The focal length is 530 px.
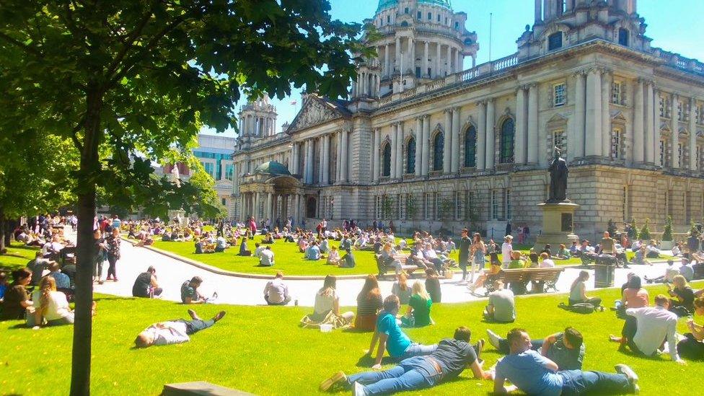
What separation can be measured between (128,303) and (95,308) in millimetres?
1359

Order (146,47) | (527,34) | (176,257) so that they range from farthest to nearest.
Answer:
(527,34) → (176,257) → (146,47)

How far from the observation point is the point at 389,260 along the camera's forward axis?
22219 mm

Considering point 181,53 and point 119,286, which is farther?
point 119,286

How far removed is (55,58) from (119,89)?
150 centimetres

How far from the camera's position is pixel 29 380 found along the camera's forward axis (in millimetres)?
8156

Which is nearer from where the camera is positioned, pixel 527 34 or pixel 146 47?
pixel 146 47

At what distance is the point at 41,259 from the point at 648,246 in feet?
99.0

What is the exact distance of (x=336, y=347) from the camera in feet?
33.3

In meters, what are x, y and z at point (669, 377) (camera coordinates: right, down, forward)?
(5.07, 2.87, 8.41)

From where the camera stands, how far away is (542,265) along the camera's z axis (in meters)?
18.2

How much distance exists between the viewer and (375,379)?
755cm

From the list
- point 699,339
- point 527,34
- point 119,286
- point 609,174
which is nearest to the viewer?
point 699,339

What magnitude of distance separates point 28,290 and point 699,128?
50251mm

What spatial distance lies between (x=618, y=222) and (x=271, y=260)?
82.9 ft

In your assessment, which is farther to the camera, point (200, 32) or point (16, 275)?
point (16, 275)

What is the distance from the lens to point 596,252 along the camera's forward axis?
2647 centimetres

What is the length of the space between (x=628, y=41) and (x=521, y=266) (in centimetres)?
2876

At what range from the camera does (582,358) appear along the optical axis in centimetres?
788

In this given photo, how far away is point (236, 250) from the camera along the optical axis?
3534 centimetres

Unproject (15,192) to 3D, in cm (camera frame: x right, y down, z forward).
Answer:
(-1385, -21, 2170)

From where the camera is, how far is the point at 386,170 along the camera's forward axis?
63.0 metres

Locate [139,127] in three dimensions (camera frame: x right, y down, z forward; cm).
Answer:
(-282, -94, 699)
